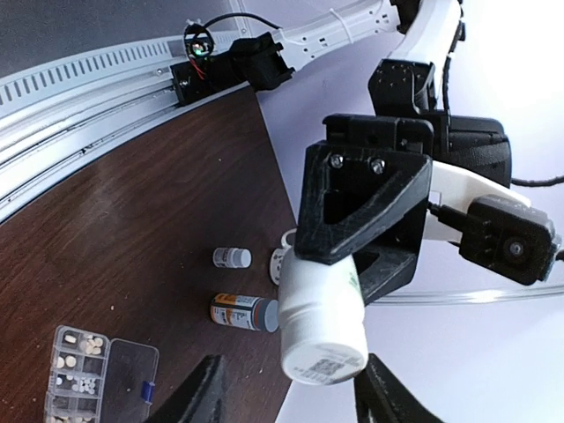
Q: Is point [233, 204] or is point [322, 394] the farther one from the camera? Use a full sentence.
A: Comparing point [233, 204] with point [322, 394], the object at greater depth is point [322, 394].
Q: Range to point [83, 403]? Measure in inches. Use a full sentence.
A: Along the camera's viewing axis, point [83, 403] is 9.2in out.
Q: Checking: how far is point [94, 179] from my camera right now? Measure in inches. Use a full sentence.
A: The depth of point [94, 179] is 11.6in.
Q: camera to point [116, 368] distance pls
Measure in inches. Use a full sentence.
A: Point [116, 368] lies at roughly 11.3in from the camera.
Q: Which one is farther, camera-wise: point [329, 105] or point [66, 150]? Use a full sentence.
A: Between point [329, 105] and point [66, 150], the greater distance from the camera belongs to point [329, 105].
Q: Between point [83, 403] and point [66, 150], what's the distance? Measure in inches. Use a full sentence.
A: The estimated distance from point [66, 150] to point [83, 403] is 11.2in.
Q: Point [94, 179] and point [116, 368]: distance? Measure in inches. Use a full sentence.
A: The 3D distance between point [94, 179] and point [116, 368] comes to 9.0in.
